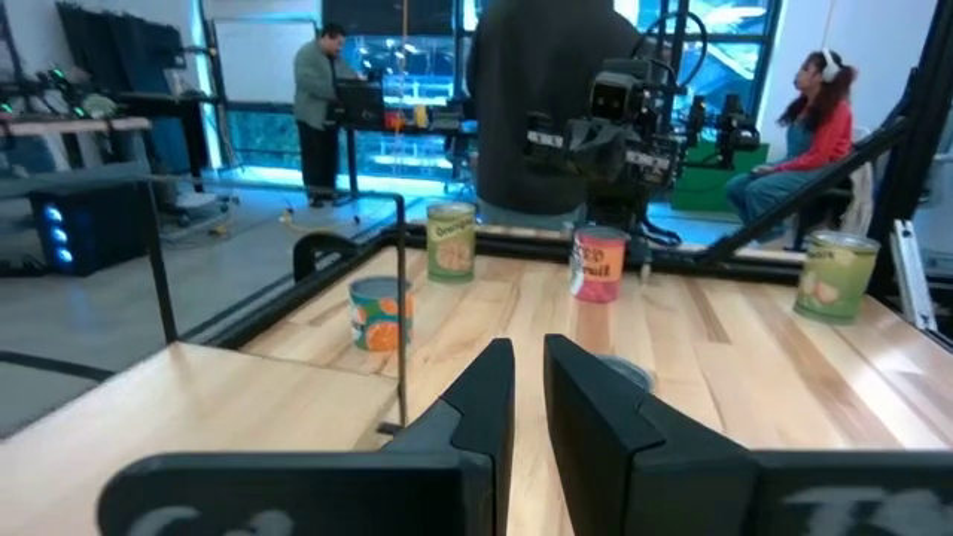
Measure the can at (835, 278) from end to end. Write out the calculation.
Real span ≈ 10.7 cm
Endpoints: (826, 322), (846, 234)
Apparent span = sqrt((846 - 826)^2 + (322 - 234)^2) = 90 px
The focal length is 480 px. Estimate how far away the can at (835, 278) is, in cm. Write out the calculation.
Depth = focal length * real span / apparent span = 480 * 10.7 / 90 = 57.1 cm
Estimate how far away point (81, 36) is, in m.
3.645
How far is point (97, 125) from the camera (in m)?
3.089
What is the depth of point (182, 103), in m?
3.994
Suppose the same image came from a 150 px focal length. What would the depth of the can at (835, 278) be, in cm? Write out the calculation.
Depth = focal length * real span / apparent span = 150 * 10.7 / 90 = 17.8 cm
